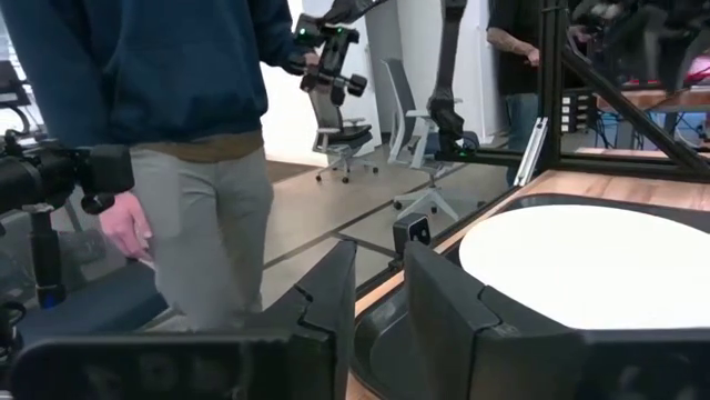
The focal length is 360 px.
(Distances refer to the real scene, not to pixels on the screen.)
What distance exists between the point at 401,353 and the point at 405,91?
7.178 ft

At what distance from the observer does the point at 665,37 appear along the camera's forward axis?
0.392 m

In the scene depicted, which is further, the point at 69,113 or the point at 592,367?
the point at 69,113

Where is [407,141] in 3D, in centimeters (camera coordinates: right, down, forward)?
(38.1, -40.3, 250.8)

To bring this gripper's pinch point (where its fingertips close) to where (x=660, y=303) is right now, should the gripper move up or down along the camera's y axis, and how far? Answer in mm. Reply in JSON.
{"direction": "down", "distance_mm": 79}

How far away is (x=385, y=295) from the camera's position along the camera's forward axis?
1.309 ft

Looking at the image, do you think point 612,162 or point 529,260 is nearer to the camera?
point 529,260

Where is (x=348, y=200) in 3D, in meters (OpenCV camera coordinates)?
(-0.033, 0.006, 3.001)

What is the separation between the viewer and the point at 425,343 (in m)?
0.086

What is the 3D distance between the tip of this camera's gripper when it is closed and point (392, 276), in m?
0.356

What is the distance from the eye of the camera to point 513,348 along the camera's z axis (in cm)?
5.0

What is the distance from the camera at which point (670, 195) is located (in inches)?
21.09

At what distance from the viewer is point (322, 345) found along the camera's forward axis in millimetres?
55

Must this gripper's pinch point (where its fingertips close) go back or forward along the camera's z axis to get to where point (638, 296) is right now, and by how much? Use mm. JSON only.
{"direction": "forward", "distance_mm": 240}

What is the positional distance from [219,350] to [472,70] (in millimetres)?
3770

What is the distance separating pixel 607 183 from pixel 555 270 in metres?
0.312

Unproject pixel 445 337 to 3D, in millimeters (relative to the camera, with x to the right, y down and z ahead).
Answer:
(19, 28, 73)

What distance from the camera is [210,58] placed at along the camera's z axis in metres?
0.643

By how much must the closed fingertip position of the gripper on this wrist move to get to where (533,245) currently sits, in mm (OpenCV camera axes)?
(214, 38, 339)

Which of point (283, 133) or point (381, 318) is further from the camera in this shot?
point (283, 133)

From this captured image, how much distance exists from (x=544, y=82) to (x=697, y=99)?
3.238 ft

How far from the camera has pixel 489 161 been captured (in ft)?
2.710

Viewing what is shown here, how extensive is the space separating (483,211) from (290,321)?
56.5 cm

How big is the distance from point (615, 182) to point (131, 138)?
0.834 meters

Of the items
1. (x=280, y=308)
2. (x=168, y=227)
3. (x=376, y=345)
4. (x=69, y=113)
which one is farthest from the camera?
(x=168, y=227)

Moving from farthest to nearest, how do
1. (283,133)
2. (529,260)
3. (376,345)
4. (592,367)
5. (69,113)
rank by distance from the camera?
(283,133), (69,113), (529,260), (376,345), (592,367)

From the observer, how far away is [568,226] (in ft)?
1.521
